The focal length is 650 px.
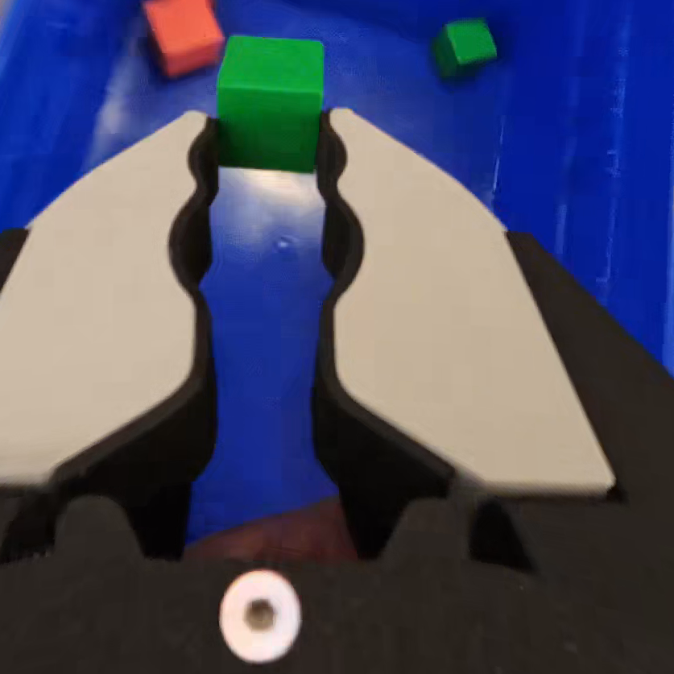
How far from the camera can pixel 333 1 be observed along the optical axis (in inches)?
11.17

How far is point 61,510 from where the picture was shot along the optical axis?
2.61 inches

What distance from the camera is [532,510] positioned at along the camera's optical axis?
2.71 inches

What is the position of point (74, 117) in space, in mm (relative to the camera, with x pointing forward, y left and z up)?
(228, 102, 84)

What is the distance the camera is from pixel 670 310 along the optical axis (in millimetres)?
210

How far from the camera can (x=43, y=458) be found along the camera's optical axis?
0.218ft

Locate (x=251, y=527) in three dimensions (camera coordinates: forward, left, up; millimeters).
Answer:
(276, 35, -68)

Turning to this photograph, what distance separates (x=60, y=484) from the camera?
0.065 meters

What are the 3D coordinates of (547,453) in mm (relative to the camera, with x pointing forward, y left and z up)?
(73, -20, -10)

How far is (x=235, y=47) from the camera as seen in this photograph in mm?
119

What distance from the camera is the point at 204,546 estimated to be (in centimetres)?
27.1

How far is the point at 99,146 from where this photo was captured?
0.853 ft
